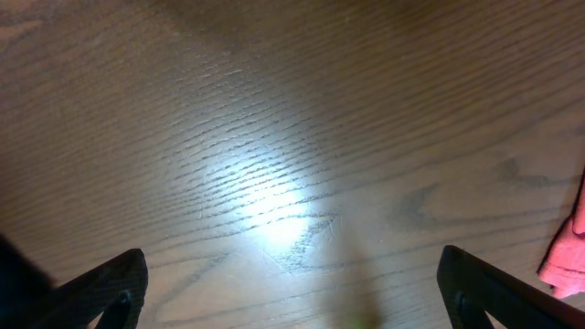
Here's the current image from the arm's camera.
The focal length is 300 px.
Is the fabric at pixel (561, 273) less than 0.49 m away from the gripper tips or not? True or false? true
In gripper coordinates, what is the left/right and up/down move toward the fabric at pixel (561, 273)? 0.223 m to the right and 0.112 m down
